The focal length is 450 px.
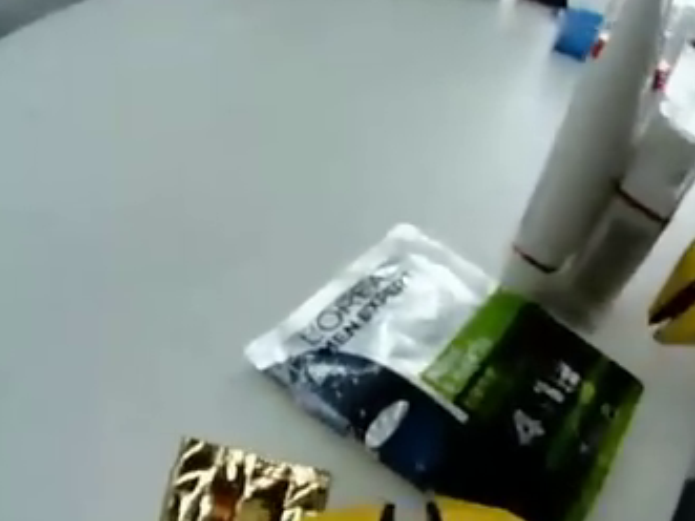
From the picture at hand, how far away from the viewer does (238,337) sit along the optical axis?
0.648ft

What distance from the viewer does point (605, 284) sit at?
0.607 feet

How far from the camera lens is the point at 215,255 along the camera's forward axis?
9.07 inches

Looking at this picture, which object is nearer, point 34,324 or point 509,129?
point 34,324

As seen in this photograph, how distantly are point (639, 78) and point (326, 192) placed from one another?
188mm

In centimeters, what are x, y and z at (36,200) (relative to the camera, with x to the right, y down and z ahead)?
(-22.4, -4.9, 26.2)

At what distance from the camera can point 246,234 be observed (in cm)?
24.3

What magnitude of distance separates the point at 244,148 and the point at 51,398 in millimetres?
202

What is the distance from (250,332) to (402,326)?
70 millimetres

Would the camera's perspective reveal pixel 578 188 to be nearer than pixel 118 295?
Yes

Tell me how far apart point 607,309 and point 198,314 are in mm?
218

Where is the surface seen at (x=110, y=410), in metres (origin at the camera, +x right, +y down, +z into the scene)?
(-0.106, 0.062, 0.168)

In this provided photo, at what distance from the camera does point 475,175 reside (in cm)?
29.3

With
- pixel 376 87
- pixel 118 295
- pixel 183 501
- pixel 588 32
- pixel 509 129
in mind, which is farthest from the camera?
pixel 588 32

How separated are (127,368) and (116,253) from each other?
7.7 centimetres

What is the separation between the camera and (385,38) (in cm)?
47.7

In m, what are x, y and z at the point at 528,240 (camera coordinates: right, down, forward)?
(0.082, -0.010, 0.192)

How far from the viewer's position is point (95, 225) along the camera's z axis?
244 millimetres

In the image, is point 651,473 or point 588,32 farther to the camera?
point 588,32

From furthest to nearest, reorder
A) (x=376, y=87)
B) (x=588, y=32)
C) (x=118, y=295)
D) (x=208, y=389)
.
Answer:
(x=588, y=32)
(x=376, y=87)
(x=118, y=295)
(x=208, y=389)

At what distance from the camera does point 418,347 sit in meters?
0.195

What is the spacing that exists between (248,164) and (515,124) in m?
0.223

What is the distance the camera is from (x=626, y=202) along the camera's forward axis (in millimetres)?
156
